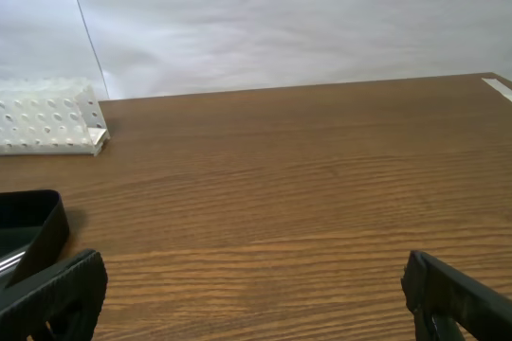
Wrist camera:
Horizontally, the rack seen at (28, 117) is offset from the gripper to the left.
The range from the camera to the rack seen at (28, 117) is forty-one centimetres.
